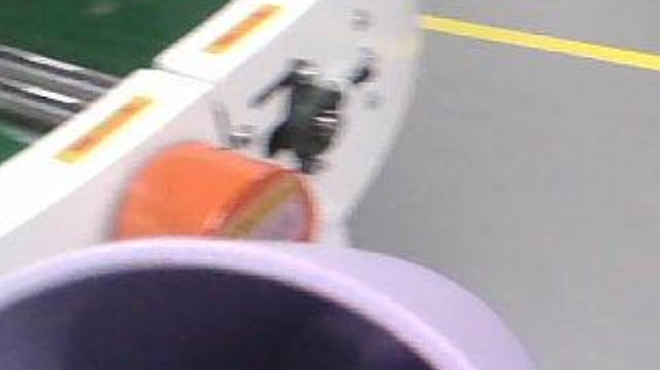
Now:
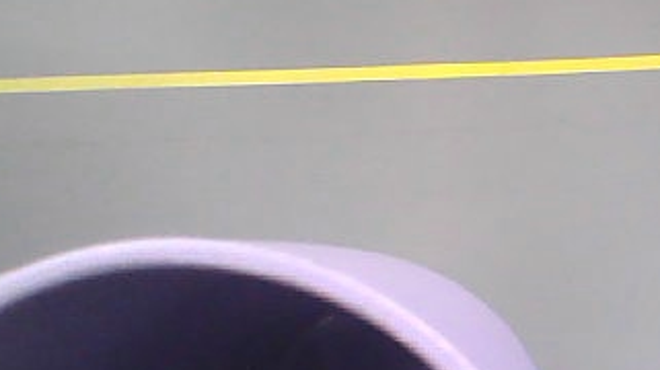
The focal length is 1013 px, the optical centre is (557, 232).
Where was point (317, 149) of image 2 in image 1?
out of view
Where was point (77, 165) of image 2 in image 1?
[525, 119]
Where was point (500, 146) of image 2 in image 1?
out of view
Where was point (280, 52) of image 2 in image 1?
out of view
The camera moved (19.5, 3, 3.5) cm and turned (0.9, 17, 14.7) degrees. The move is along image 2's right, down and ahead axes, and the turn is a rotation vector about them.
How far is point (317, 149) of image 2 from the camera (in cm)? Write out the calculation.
In image 1: out of view, so can't triangulate
Estimated depth ≈ 201.2 cm
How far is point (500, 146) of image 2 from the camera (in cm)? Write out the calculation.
In image 1: out of view, so can't triangulate
Estimated depth ≈ 201.0 cm
